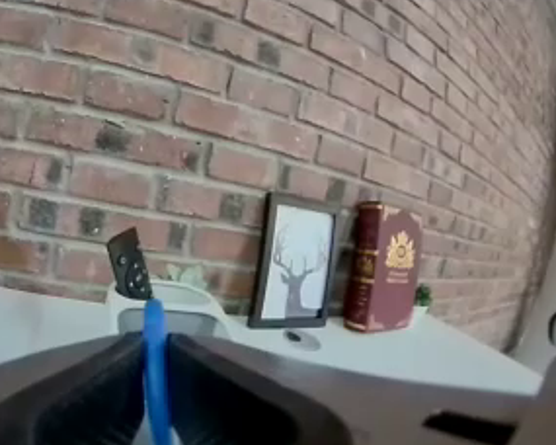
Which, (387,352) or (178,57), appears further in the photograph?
(387,352)

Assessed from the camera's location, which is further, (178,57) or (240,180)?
(240,180)

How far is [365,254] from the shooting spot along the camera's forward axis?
557 mm

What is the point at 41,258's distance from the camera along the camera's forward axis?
11.74 inches

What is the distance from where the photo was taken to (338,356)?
44.9 cm

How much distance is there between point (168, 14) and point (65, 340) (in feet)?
1.42

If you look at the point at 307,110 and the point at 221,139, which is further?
the point at 307,110

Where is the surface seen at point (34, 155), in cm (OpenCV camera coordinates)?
(-28.7, -8.0, 26.5)

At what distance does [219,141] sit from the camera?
1.320ft

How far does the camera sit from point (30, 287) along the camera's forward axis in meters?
0.29

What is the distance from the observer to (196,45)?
1.151 feet

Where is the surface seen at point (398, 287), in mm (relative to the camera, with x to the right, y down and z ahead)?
(233, 123, 594)

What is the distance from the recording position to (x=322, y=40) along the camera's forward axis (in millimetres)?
467

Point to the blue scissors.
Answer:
[157, 375]

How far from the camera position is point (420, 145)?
0.67 metres

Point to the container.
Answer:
(192, 303)

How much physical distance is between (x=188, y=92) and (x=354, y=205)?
367 mm

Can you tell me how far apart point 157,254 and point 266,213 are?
173 mm

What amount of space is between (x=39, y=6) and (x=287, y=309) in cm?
56.4
